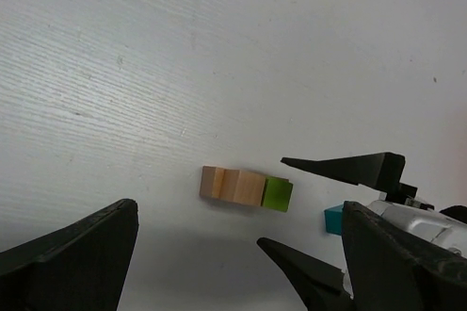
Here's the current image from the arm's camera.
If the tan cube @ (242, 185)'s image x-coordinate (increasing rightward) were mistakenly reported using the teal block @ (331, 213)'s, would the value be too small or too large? too large
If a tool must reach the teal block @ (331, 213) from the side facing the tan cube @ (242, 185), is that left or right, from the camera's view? left
